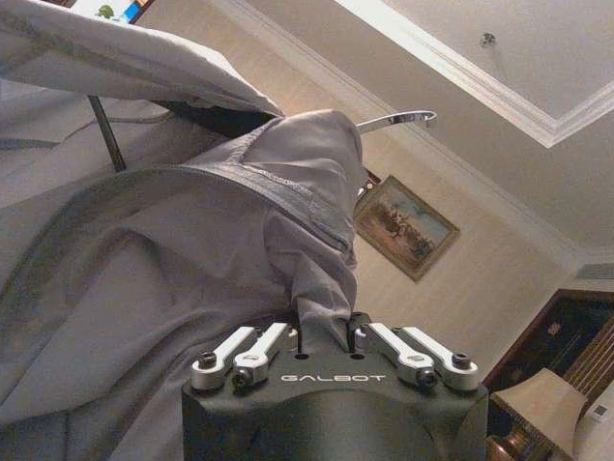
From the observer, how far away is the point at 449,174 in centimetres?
354.8

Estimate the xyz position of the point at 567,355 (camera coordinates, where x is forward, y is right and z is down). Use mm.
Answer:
(2924, 2017, 969)

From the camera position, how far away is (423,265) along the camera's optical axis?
3.47 meters

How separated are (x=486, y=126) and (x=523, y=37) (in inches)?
31.05

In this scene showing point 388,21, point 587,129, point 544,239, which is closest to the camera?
point 587,129

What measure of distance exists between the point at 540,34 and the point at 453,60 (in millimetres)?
628

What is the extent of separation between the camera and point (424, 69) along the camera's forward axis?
277.0cm

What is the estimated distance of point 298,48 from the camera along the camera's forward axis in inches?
151.38

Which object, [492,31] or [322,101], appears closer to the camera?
[492,31]

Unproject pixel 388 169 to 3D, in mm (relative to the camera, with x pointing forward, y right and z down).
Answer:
(3611, 770, -578)

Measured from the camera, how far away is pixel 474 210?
11.446ft

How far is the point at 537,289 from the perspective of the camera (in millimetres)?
3357

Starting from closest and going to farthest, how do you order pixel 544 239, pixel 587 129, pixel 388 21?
pixel 587 129
pixel 388 21
pixel 544 239

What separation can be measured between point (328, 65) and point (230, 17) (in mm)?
1191

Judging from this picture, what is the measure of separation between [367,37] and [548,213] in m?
2.11

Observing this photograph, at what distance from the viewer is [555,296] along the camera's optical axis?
325.0 centimetres

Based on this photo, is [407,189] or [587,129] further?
[407,189]

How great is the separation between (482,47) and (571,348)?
2350 millimetres

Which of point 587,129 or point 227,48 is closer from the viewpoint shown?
point 587,129

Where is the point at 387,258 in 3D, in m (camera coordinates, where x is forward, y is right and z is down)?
(3.506, 0.740, 0.260)

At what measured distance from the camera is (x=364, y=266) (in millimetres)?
3411

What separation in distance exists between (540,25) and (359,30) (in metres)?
1.35

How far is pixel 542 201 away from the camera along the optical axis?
123.90 inches
